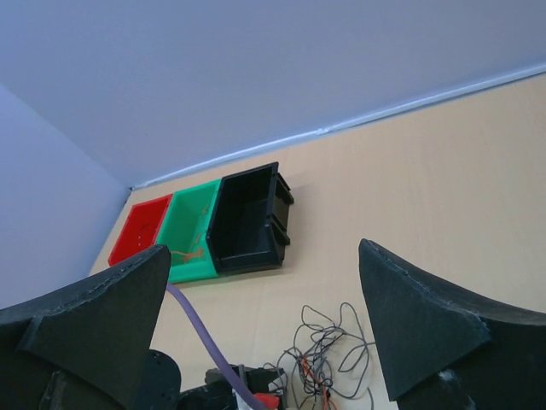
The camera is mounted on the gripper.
Depth-wise, the spot at x=31, y=133 or the spot at x=293, y=293: which comes first?
The spot at x=293, y=293

In terms of depth, which comes first from the camera: the spot at x=521, y=235 or the spot at x=142, y=79?
The spot at x=521, y=235

Compare the depth of the spot at x=275, y=351 and the spot at x=197, y=66; which is closer to the camera?
The spot at x=275, y=351

